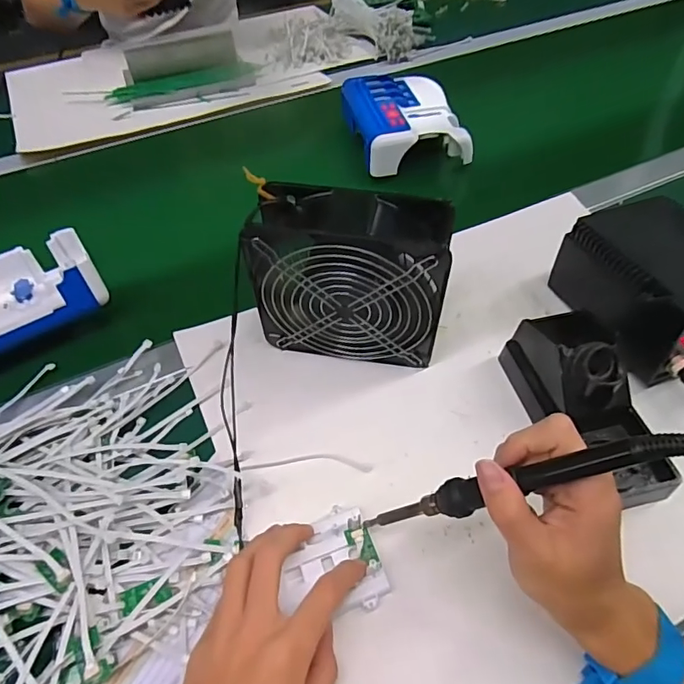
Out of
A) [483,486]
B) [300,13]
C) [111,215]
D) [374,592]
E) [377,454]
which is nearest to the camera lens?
[483,486]

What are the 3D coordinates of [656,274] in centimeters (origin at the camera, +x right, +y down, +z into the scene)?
(24.4, -5.2, 38.2)

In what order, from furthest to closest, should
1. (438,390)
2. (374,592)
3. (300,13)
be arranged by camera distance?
(300,13)
(438,390)
(374,592)

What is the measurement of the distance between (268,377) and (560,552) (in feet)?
0.889

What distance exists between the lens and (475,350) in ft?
1.526

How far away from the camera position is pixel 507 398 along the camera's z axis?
0.419 metres

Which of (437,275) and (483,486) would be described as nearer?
(483,486)

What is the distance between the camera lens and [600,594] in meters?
0.265

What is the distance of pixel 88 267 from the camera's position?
444 millimetres

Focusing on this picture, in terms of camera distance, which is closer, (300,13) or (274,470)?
(274,470)

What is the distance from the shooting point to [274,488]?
385mm

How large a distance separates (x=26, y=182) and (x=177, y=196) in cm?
21.9

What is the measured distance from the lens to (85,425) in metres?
0.395

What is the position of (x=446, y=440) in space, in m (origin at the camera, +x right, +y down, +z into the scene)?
(0.085, 0.080, 0.400)

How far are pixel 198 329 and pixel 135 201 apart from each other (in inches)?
17.34

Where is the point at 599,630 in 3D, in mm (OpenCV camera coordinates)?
(142, 158, 270)

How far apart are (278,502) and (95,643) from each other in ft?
0.460

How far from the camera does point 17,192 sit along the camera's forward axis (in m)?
0.693

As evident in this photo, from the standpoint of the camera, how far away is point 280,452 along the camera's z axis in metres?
0.396

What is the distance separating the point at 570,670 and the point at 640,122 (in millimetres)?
1446

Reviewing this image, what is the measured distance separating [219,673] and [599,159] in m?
1.598

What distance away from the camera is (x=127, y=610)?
312 mm
